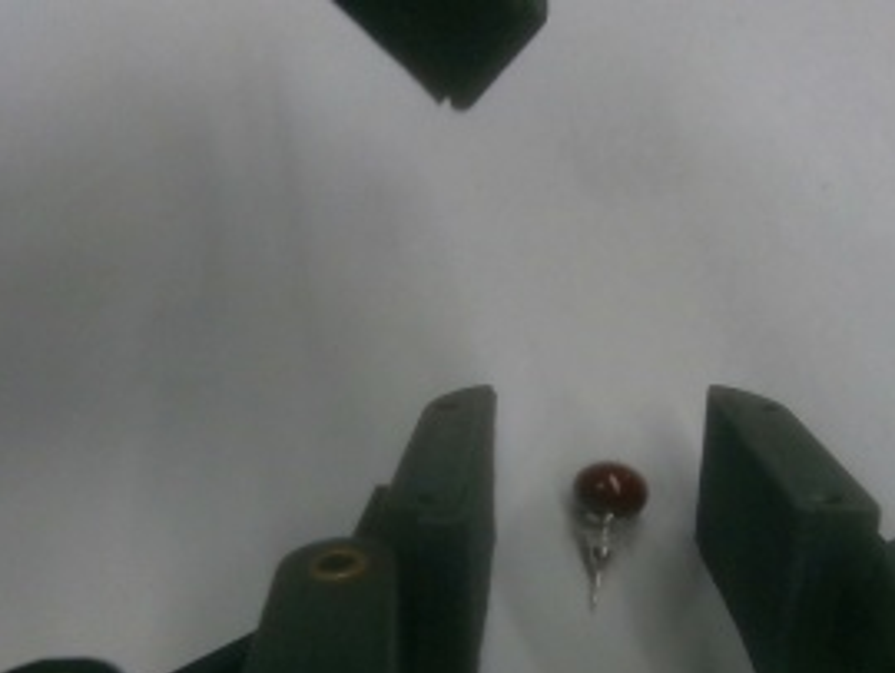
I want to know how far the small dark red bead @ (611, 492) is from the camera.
11.0cm
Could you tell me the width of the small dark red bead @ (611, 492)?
1.1cm
